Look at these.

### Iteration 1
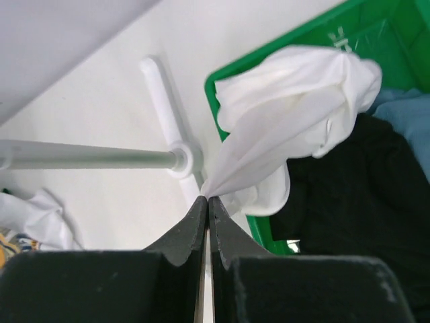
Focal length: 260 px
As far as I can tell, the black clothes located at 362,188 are 26 cm from the camera.
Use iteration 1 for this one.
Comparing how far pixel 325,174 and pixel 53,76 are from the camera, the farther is pixel 53,76.

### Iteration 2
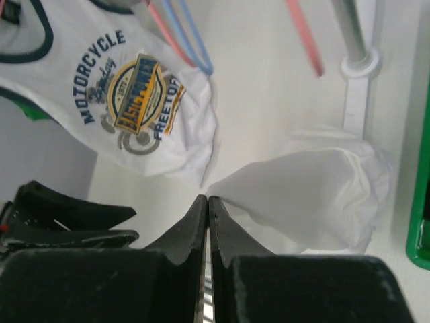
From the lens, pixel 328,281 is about 3 cm away.
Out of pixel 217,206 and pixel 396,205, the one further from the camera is pixel 396,205.
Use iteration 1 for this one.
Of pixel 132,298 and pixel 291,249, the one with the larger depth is pixel 291,249.
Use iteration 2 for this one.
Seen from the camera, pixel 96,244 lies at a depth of 28 cm.

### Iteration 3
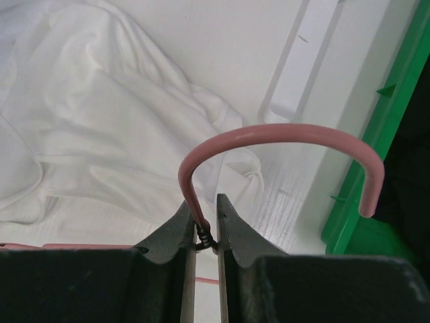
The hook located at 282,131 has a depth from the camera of 7 cm.
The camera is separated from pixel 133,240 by 29 cm.
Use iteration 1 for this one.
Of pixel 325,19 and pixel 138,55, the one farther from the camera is pixel 138,55.
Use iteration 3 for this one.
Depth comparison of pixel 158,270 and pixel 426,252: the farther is pixel 426,252.

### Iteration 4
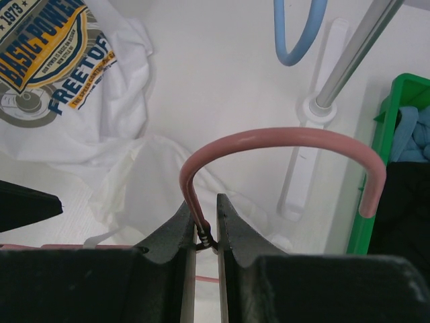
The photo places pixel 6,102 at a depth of 36 cm.
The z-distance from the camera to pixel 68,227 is 40 cm.
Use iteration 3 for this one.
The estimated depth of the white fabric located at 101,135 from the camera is 29 cm.
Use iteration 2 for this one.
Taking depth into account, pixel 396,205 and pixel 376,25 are 30 cm apart.

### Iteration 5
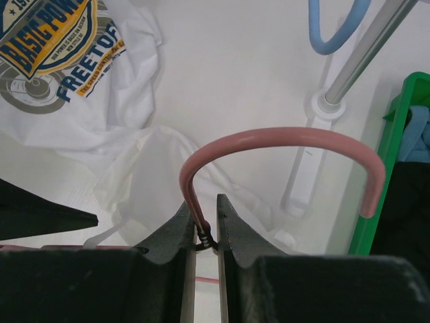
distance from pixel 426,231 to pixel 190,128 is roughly 37 cm
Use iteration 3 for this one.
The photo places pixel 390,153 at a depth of 26 cm.
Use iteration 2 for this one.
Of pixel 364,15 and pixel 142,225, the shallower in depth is pixel 364,15.
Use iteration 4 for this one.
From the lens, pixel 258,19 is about 50 cm away.
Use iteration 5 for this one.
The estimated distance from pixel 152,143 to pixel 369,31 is 32 cm.
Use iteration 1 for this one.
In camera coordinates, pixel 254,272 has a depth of 3 cm.
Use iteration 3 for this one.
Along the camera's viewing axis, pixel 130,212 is 29 cm out.
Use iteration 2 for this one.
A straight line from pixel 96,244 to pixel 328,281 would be 30 cm long.
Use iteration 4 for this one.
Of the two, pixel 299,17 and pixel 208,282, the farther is pixel 299,17.
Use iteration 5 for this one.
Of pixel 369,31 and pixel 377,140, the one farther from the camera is pixel 377,140.
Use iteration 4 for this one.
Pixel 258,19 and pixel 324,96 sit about 22 cm from each other.
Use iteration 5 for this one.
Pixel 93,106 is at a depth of 39 cm.
